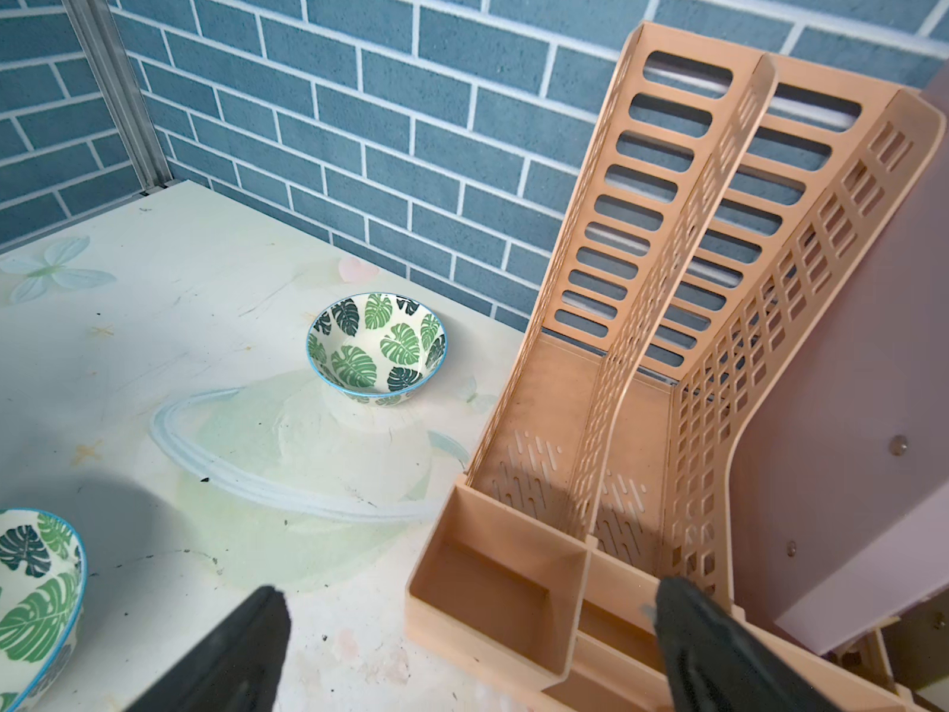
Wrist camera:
| estimated width of the leaf bowl at x=378, y=337 (cm) | 11.5 |
| distance camera to the leaf bowl at x=378, y=337 (cm) | 41.9 |
